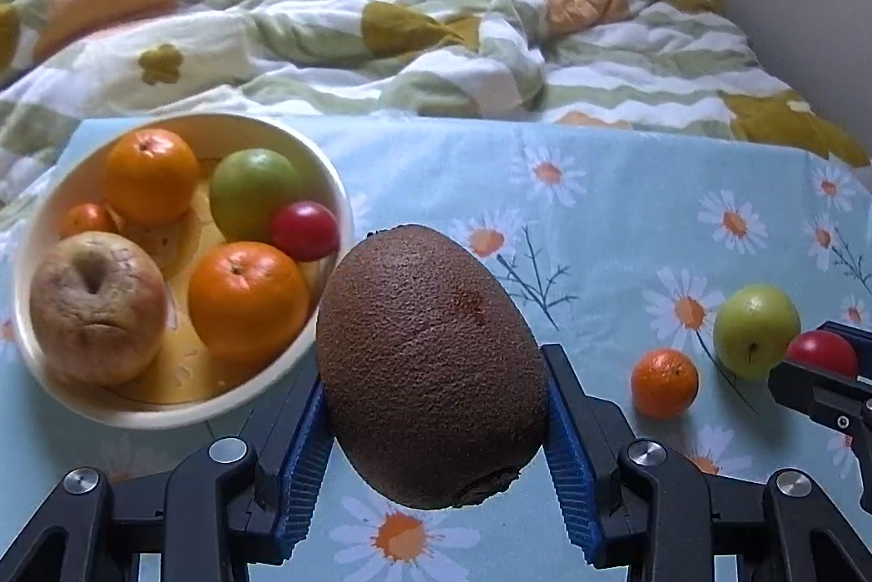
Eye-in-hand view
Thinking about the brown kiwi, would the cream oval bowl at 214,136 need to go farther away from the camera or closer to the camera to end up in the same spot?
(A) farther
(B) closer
B
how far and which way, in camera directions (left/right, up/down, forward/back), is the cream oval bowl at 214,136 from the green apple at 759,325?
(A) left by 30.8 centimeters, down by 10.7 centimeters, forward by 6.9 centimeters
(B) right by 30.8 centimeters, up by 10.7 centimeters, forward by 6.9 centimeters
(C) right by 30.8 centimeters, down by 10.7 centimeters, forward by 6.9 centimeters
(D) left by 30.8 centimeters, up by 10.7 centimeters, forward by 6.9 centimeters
D
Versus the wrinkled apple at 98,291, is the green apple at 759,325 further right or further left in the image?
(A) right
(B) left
A
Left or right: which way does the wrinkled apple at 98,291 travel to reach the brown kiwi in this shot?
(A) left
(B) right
B
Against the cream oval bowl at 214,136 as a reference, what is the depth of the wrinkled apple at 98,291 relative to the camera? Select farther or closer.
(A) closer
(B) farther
A
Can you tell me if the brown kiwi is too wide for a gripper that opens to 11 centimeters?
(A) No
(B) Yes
A
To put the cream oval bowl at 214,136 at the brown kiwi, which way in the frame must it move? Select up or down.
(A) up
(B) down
B
